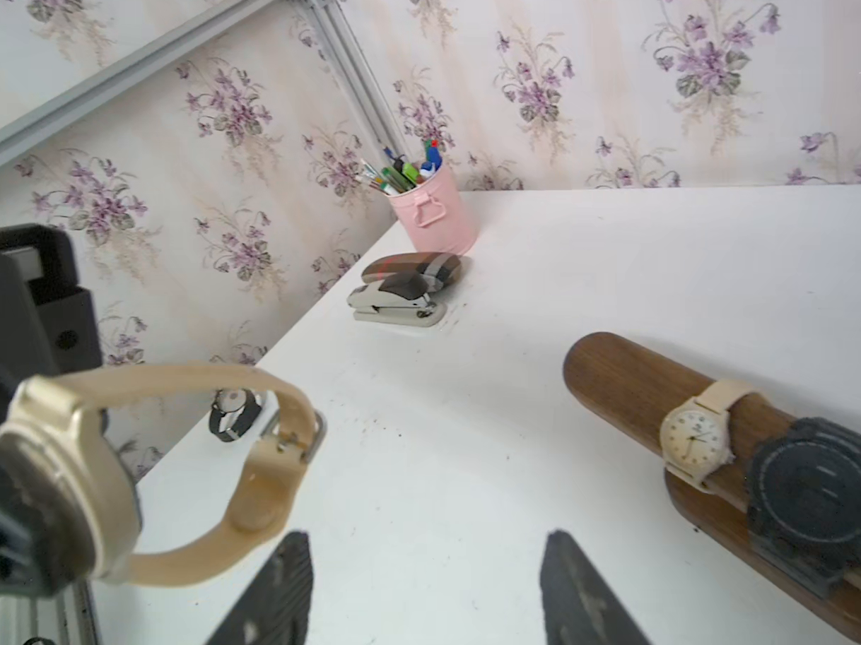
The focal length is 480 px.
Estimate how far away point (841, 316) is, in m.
0.353
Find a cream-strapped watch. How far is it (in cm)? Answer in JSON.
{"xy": [693, 432], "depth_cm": 24.7}
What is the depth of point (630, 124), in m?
0.582
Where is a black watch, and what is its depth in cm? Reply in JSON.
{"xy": [826, 503], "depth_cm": 19.8}
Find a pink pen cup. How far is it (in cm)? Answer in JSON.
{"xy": [430, 208], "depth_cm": 62.3}
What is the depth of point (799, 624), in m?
0.244
